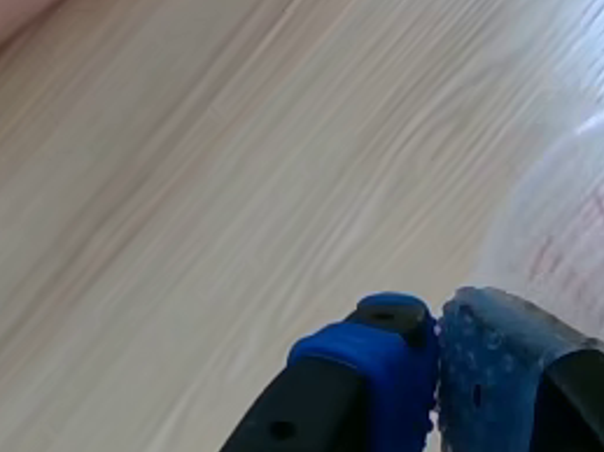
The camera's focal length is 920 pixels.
* **camera depth of point [374, 80] (millimeters):** 347
* **distance camera to point [290, 12] (millimeters):** 384
* **point [518, 124] depth value (millimeters):** 309
